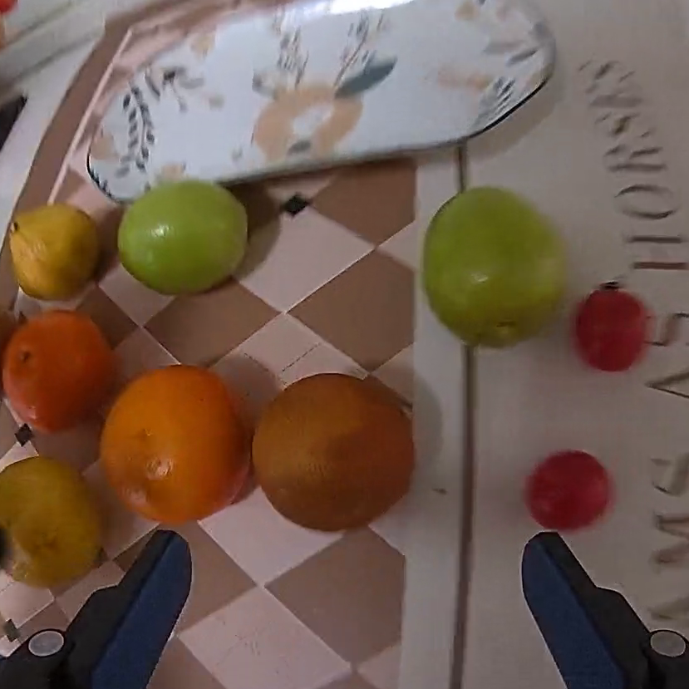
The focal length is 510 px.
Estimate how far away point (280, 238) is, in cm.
22.1
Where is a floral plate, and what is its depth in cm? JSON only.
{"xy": [397, 67], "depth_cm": 22.2}
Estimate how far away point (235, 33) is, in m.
0.259
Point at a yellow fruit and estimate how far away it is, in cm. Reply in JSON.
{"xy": [56, 240], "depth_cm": 22.2}
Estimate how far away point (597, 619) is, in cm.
7.6
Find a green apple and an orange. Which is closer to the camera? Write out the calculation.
Green apple: pixel (184, 233), depth ≈ 18.4 cm
Orange: pixel (175, 439), depth ≈ 16.2 cm
Depths: 16.2 < 18.4
Closer to the camera: orange
